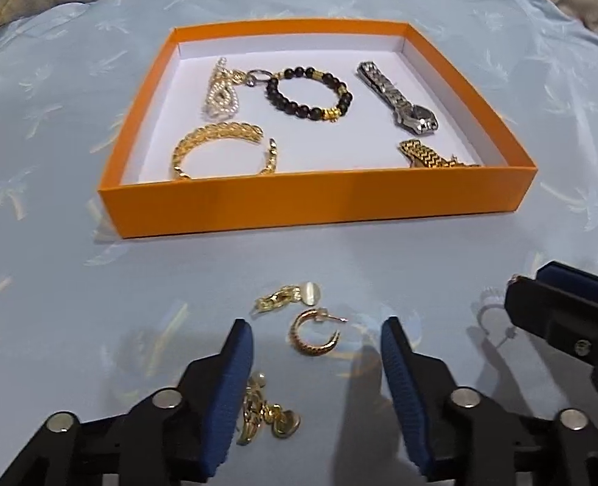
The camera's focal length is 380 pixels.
Estimate depth: the spot at pixel [234, 166]. Measure in millimetres.
Roughly 197 mm from the viewpoint.
Estimate depth: the spot at pixel [209, 278]. Measure in millimetres.
Roughly 152 mm from the viewpoint.
Estimate depth: the spot at pixel [486, 435]. Measure in millimetres.
Roughly 62 mm from the viewpoint.
